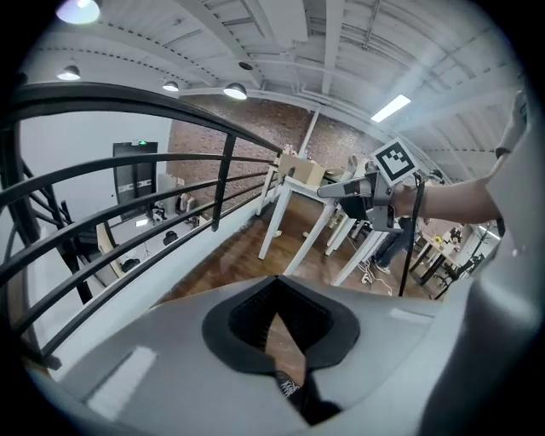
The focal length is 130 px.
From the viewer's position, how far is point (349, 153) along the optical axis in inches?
117.43

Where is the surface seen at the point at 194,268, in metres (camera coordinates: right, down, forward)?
(-0.570, 0.397, 0.813)

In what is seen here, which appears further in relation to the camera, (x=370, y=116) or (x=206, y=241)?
(x=370, y=116)

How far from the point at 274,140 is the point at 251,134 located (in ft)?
9.454

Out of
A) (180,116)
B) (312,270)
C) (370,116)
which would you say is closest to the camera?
(180,116)

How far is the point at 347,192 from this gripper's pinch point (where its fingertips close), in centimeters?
19.6

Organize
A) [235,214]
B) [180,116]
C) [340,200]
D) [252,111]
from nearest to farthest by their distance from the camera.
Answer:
[340,200] → [180,116] → [235,214] → [252,111]

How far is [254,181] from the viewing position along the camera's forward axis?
12.974ft

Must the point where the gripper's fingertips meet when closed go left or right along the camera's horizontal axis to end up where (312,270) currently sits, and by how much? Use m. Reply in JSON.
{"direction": "right", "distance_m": 0.383}

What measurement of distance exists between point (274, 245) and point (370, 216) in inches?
47.82

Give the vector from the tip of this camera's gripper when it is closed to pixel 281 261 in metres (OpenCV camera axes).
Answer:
(0.074, 0.395, 1.082)

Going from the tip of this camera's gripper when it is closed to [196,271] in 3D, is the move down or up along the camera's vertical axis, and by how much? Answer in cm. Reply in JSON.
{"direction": "down", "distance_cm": 35.5}

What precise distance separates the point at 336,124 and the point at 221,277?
13.201ft

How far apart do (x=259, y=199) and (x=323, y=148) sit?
99.13 inches

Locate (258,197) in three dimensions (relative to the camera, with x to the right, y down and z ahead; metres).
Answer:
(-0.219, -0.251, 1.934)

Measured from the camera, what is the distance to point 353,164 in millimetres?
229

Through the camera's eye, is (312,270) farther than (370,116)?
No

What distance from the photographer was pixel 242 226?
1493mm

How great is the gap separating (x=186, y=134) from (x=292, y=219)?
17.436 feet

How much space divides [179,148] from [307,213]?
562.5 cm

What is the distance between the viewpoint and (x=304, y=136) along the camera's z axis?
3.147m

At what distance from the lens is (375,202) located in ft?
0.613

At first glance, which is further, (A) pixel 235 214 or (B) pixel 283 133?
(B) pixel 283 133

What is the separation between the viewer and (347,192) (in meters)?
0.220

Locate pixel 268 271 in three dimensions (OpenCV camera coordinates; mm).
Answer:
(-36, 482, 1035)

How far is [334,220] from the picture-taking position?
88.31 inches

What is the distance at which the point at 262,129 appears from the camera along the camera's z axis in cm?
334.7
